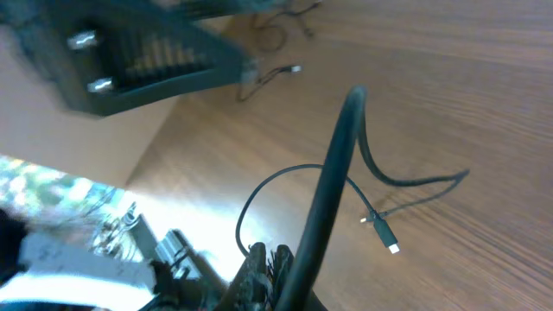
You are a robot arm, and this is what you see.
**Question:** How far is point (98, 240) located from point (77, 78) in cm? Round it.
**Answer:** 286 cm.

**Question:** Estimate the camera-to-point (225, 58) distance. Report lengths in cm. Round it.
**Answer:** 11 cm.

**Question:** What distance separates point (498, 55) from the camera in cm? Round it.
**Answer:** 43 cm.

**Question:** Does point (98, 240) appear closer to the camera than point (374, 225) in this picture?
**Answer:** Nope.

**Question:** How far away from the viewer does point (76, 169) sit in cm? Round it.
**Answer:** 84 cm.

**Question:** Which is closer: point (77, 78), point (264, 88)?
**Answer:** Point (77, 78).

